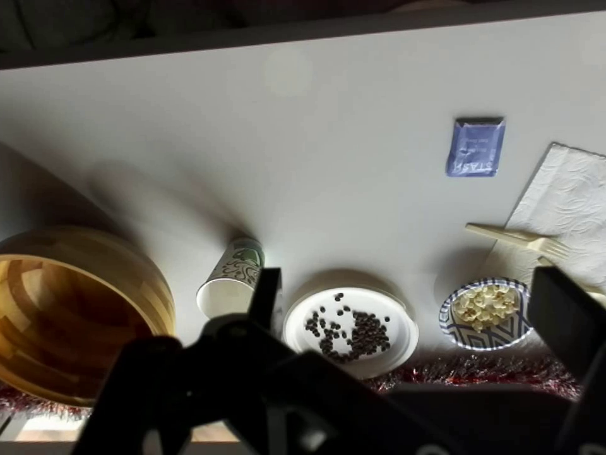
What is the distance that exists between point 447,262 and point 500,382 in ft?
0.815

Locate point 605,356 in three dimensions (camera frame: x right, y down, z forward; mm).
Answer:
(63, 27, 94)

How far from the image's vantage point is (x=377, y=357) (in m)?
0.809

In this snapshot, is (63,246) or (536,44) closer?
(536,44)

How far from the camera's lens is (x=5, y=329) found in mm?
735

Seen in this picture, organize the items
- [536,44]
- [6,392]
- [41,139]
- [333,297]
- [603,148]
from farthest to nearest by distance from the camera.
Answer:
[6,392] > [333,297] > [41,139] > [603,148] > [536,44]

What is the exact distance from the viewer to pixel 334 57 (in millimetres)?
532

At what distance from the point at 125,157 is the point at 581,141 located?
23.14 inches

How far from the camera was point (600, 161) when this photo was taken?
0.567 meters

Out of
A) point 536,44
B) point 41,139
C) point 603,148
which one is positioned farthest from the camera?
point 41,139

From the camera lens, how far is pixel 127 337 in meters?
0.785

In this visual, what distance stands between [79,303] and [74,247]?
242 millimetres

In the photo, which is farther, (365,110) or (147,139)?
(147,139)

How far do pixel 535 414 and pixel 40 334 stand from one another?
2.750 ft

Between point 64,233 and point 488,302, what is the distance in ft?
2.023

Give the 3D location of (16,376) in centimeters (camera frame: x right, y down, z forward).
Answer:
(-43.5, 22.7, 72.0)

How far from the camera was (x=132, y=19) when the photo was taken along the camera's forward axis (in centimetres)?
121.5

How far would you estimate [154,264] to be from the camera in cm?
67.9

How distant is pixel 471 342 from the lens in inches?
28.58

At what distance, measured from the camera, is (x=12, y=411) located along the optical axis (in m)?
0.949

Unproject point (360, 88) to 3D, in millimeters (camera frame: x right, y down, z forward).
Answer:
(68, -164, 548)

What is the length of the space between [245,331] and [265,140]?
0.505 meters

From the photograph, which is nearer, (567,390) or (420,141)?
(420,141)
